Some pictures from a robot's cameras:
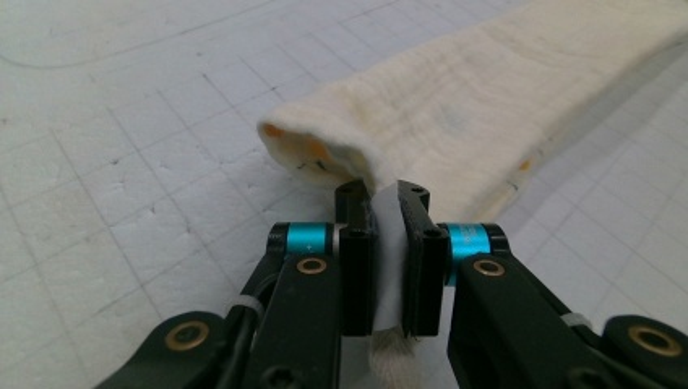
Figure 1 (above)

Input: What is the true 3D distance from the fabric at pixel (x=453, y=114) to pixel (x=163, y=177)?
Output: 11.5 cm.
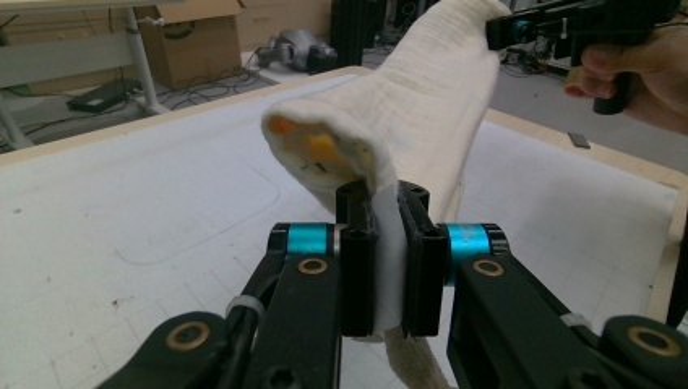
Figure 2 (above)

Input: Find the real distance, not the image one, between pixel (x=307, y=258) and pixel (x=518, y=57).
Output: 373.1 cm.
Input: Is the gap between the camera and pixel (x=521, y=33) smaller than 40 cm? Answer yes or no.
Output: Yes.
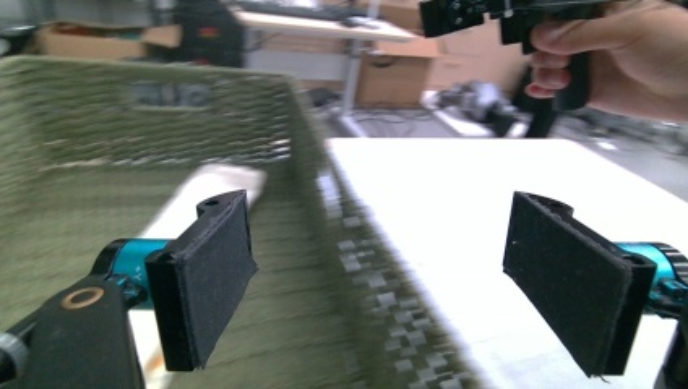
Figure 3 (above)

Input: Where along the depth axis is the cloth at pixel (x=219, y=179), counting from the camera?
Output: 36.1 cm.
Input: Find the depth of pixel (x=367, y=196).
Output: 43.8 cm.
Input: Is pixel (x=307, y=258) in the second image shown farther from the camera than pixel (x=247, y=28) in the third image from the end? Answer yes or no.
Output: No.
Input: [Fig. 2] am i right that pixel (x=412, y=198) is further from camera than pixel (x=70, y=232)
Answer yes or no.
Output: No.
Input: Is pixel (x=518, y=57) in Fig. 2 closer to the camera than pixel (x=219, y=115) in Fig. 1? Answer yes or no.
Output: No.
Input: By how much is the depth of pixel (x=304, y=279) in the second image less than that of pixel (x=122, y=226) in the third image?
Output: 25.6 cm.
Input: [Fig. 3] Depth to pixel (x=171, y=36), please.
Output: 232.2 cm.
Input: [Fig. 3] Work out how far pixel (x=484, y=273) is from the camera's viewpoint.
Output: 35.5 cm.
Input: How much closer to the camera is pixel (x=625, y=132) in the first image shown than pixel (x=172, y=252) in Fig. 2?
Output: 10.5 cm.
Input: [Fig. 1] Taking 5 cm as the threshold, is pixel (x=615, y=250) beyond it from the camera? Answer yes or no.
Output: Yes.
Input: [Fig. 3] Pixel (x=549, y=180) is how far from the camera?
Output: 55.8 cm.
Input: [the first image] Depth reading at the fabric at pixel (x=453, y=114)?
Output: 14.7 cm.
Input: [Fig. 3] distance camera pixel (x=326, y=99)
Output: 243.4 cm.
